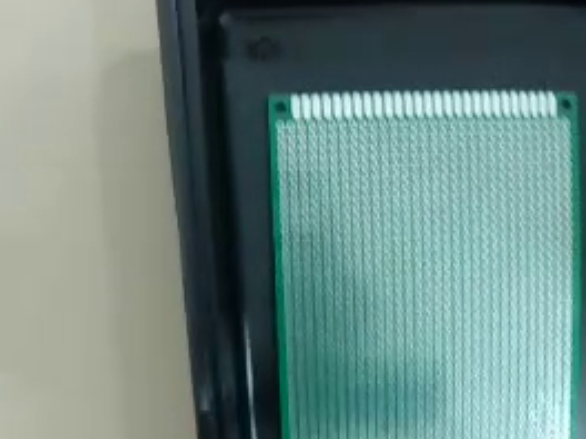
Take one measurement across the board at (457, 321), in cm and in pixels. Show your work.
Actual span: about 8.0 cm
Edges: (276, 327), (578, 318)
Span in pixels = sqrt((578 - 276)^2 + (327 - 318)^2) = 302 px
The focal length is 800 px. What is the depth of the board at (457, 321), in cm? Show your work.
Depth = focal length * actual span / span in pixels = 800 * 8.0 / 302 = 21.2 cm
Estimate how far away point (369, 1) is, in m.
0.185
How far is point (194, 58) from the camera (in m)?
0.161
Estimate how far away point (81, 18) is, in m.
0.187
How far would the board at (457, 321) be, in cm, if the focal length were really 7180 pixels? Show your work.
Depth = focal length * actual span / span in pixels = 7180 * 8.0 / 302 = 190.2 cm
